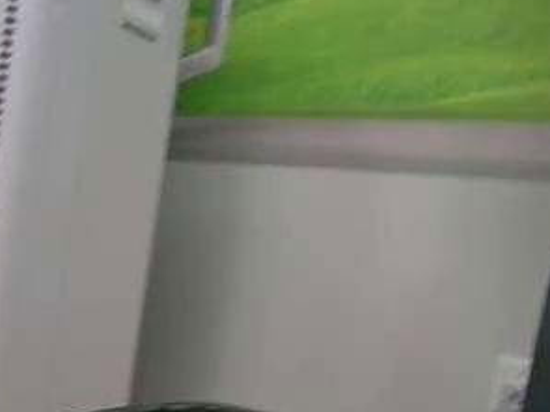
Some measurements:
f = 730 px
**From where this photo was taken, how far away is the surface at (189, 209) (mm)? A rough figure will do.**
1426 millimeters

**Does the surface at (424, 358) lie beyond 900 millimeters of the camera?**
yes

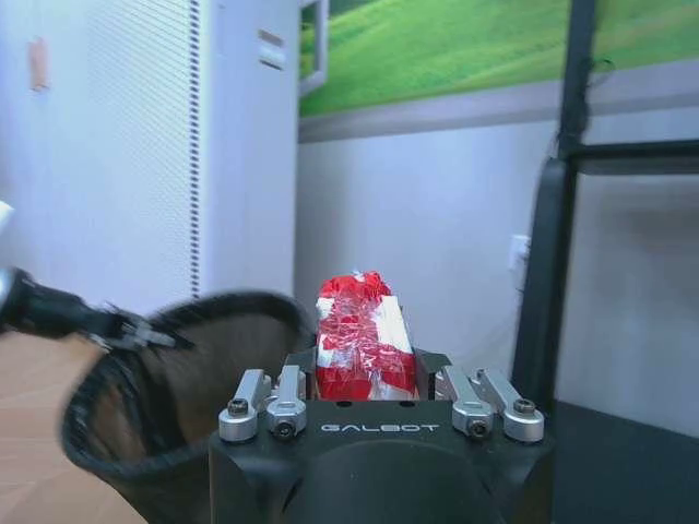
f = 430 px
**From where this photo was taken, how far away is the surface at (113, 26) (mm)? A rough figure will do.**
1065 millimeters

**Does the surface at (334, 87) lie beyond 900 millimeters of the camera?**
yes

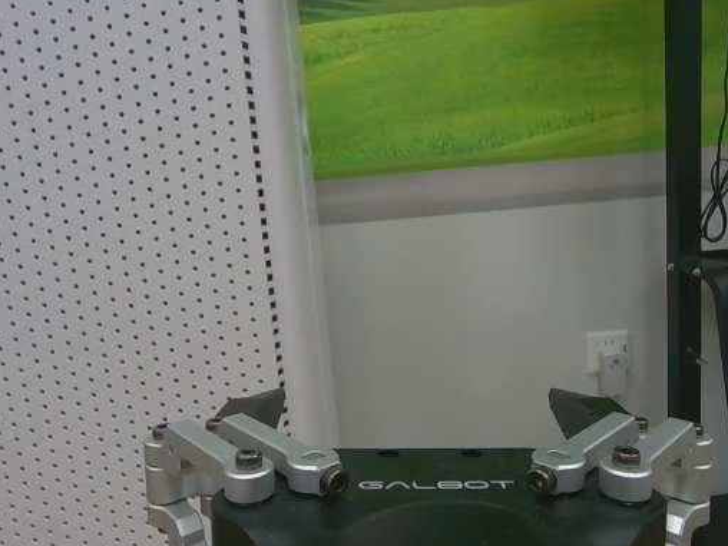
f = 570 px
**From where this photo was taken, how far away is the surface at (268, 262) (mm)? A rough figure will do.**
568 millimeters

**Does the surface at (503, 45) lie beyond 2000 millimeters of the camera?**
no

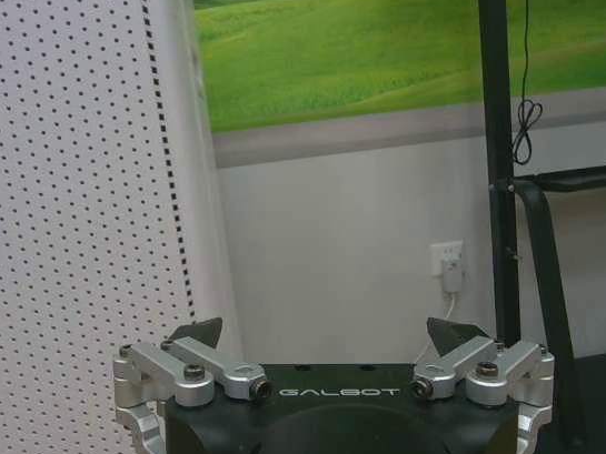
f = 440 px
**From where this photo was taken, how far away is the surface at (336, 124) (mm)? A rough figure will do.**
1059 millimeters

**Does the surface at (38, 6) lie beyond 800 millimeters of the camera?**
no

